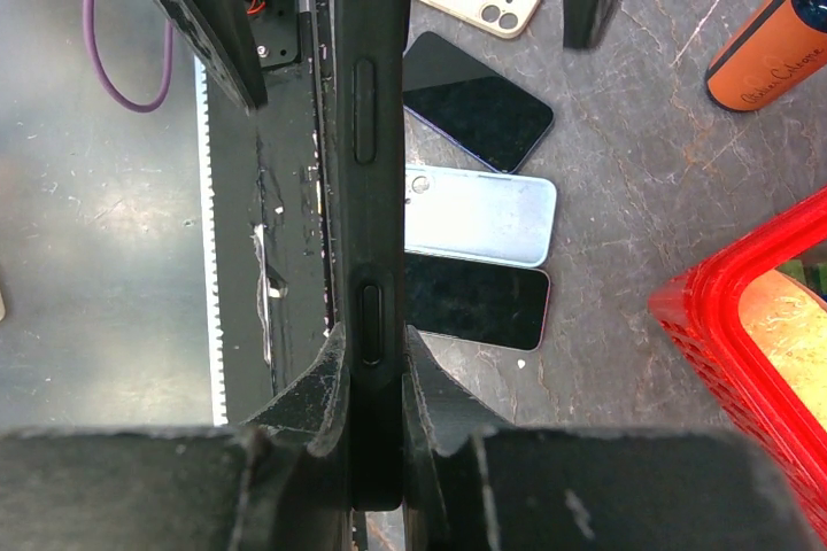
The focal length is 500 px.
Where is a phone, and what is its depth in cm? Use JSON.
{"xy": [463, 98], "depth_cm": 43.7}
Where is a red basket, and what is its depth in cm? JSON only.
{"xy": [693, 304], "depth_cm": 18.7}
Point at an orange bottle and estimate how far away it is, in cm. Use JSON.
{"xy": [797, 33], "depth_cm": 28.3}
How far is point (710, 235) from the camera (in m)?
0.39
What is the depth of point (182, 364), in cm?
50.3
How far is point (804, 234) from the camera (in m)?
0.17
